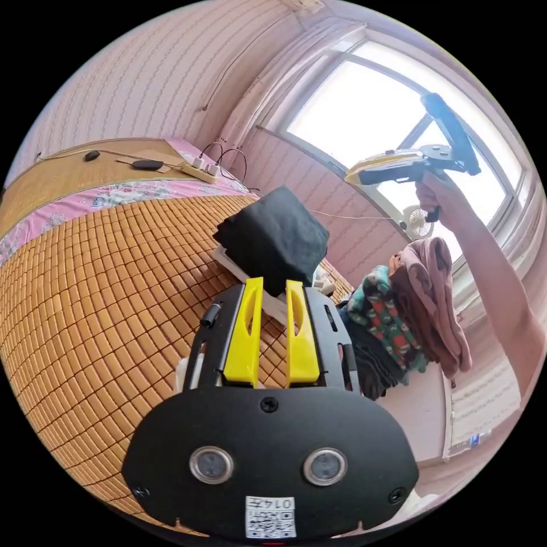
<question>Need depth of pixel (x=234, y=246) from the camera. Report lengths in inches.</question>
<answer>Depth: 12.4 inches.</answer>
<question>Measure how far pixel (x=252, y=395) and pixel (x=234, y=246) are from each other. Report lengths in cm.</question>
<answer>Approximately 29.7 centimetres.</answer>
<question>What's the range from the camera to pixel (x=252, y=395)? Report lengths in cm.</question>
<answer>Depth: 4.8 centimetres.</answer>
